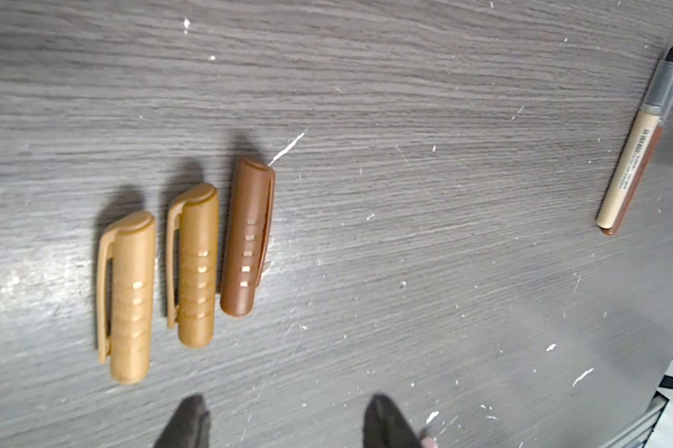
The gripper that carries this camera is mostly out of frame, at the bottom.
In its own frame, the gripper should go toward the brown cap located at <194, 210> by 0.03 m to the left and 0.01 m up.
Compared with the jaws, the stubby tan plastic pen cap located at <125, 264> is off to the left.
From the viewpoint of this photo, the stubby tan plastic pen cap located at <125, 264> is 0.14 m away.
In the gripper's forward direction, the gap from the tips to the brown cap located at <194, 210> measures 0.07 m.
